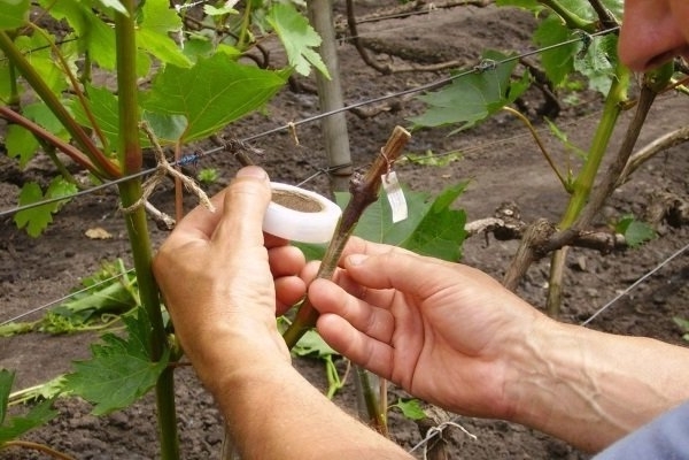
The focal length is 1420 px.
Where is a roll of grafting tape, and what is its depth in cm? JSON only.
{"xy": [300, 215], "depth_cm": 105.6}
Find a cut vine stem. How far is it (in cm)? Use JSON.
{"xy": [347, 225], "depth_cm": 100.7}
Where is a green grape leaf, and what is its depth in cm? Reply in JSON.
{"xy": [411, 230], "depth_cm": 120.1}
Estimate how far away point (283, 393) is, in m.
0.96
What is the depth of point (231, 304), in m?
1.00
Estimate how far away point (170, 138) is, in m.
1.08
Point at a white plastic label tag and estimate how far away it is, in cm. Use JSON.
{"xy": [395, 196], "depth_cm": 104.3}
